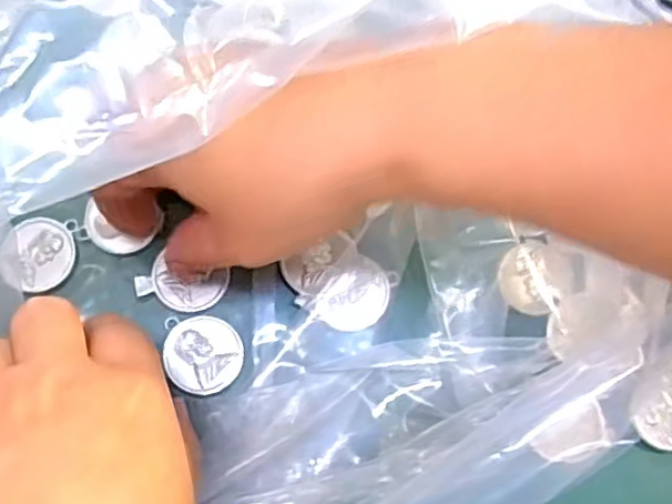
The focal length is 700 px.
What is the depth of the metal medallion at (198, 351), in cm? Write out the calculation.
Edges: (162, 355), (244, 355)
Real size ≈ 3.1 cm
Apparent size = 244 - 162 = 82 px
Distance from the camera = focal length * real size / apparent size = 700 * 3.1 / 82 = 26.5 cm
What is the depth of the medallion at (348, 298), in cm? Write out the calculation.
Edges: (377, 263), (334, 329)
Real size ≈ 3.0 cm
Apparent size = sqrt((377 - 334)^2 + (329 - 263)^2) = 79 px
Distance from the camera = focal length * real size / apparent size = 700 * 3.0 / 79 = 26.6 cm
